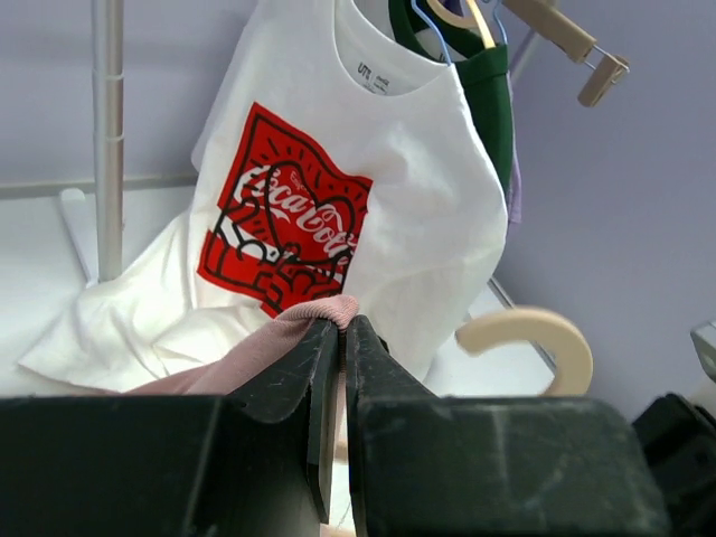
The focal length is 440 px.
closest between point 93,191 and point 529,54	point 529,54
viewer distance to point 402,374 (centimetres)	9.1
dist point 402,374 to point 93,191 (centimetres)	71.4
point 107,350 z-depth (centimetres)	48.3
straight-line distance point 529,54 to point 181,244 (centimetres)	51.9
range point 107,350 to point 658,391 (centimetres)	77.3
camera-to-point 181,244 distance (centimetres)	58.0
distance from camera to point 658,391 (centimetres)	67.3
